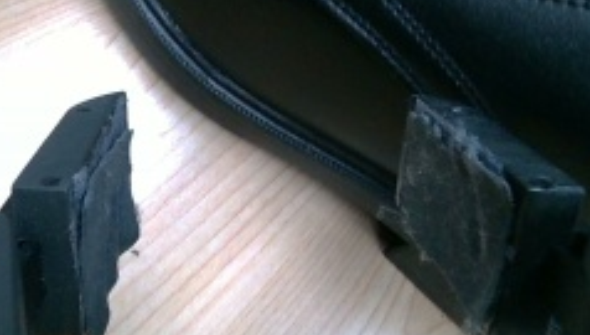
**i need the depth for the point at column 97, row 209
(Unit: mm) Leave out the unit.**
82

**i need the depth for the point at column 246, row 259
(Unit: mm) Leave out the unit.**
158

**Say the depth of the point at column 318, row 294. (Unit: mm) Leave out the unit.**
164

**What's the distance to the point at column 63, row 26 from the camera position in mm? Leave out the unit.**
153

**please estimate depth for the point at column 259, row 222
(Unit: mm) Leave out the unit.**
163

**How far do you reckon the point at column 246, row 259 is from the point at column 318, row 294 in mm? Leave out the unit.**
24

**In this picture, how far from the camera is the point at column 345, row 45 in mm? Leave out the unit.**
130

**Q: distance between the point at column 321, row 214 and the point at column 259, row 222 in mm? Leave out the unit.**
21

